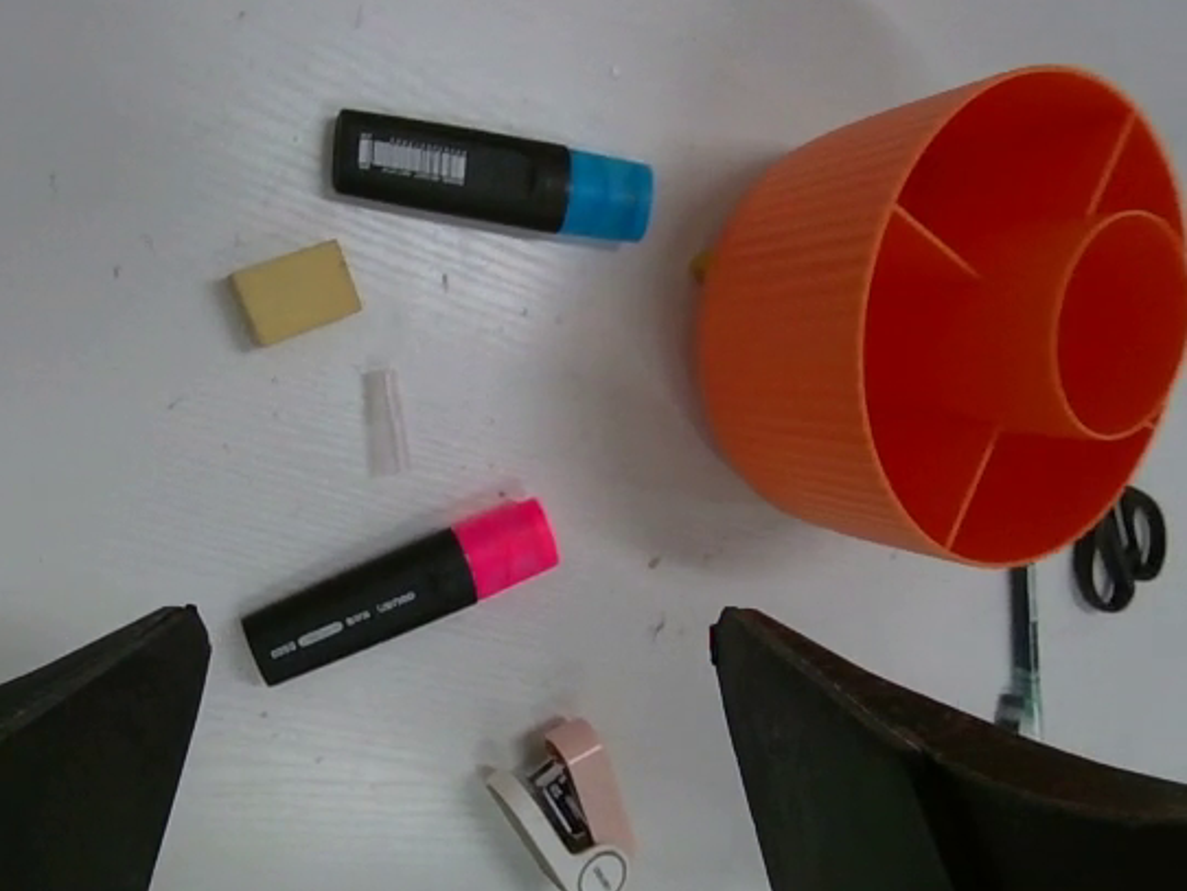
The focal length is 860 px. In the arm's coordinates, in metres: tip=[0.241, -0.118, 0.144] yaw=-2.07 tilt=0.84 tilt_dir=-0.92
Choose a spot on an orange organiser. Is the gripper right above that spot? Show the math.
Orange organiser: at (947, 298)
Where the gripper would land: (297, 531)
Offset right in the picture ~ 0.171 m
Offset up in the picture ~ 0.068 m
Picture right, in the arm's axes = (cos(yaw), sin(yaw)) = (cos(-2.07), sin(-2.07)) = (-0.479, -0.878)
Picture up, in the arm's axes = (-sin(yaw), cos(yaw)) = (0.878, -0.479)
Move = offset right * picture right + offset up * picture up = 0.171 * (-0.479, -0.878) + 0.068 * (0.878, -0.479) = (-0.022, -0.183) m
New position = tip + move = (0.241, -0.118) + (-0.022, -0.183) = (0.219, -0.301) m
Distance to move = sqrt((-0.022)**2 + (-0.183)**2) = 0.184 m
Lined up (within 0.02 m)? 0.184 >= 0.02, so no
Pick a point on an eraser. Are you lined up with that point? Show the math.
Eraser: at (294, 294)
Where the gripper would land: (297, 531)
Offset right in the picture ~ -0.001 m
Offset up in the picture ~ 0.070 m
Picture right, in the arm's axes = (cos(yaw), sin(yaw)) = (cos(-2.07), sin(-2.07)) = (-0.479, -0.878)
Picture up, in the arm's axes = (-sin(yaw), cos(yaw)) = (0.878, -0.479)
Move = offset right * picture right + offset up * picture up = -0.001 * (-0.479, -0.878) + 0.070 * (0.878, -0.479) = (0.062, -0.033) m
New position = tip + move = (0.241, -0.118) + (0.062, -0.033) = (0.303, -0.151) m
Distance to move = sqrt(0.062**2 + (-0.033)**2) = 0.070 m
Lined up (within 0.02 m)? 0.070 >= 0.02, so no
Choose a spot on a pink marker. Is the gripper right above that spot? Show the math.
Pink marker: at (498, 550)
Where the gripper would land: (297, 531)
Offset right in the picture ~ 0.062 m
Offset up in the picture ~ -0.009 m
Picture right, in the arm's axes = (cos(yaw), sin(yaw)) = (cos(-2.07), sin(-2.07)) = (-0.479, -0.878)
Picture up, in the arm's axes = (-sin(yaw), cos(yaw)) = (0.878, -0.479)
Move = offset right * picture right + offset up * picture up = 0.062 * (-0.479, -0.878) + (-0.009) * (0.878, -0.479) = (-0.038, -0.050) m
New position = tip + move = (0.241, -0.118) + (-0.038, -0.050) = (0.203, -0.168) m
Distance to move = sqrt((-0.038)**2 + (-0.050)**2) = 0.063 m
Lined up (within 0.02 m)? 0.063 >= 0.02, so no
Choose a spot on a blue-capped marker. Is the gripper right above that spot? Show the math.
Blue-capped marker: at (493, 178)
Where the gripper would land: (297, 531)
Offset right in the picture ~ 0.059 m
Offset up in the picture ~ 0.106 m
Picture right, in the arm's axes = (cos(yaw), sin(yaw)) = (cos(-2.07), sin(-2.07)) = (-0.479, -0.878)
Picture up, in the arm's axes = (-sin(yaw), cos(yaw)) = (0.878, -0.479)
Move = offset right * picture right + offset up * picture up = 0.059 * (-0.479, -0.878) + 0.106 * (0.878, -0.479) = (0.065, -0.103) m
New position = tip + move = (0.241, -0.118) + (0.065, -0.103) = (0.306, -0.221) m
Distance to move = sqrt(0.065**2 + (-0.103)**2) = 0.122 m
Lined up (within 0.02 m)? 0.122 >= 0.02, so no
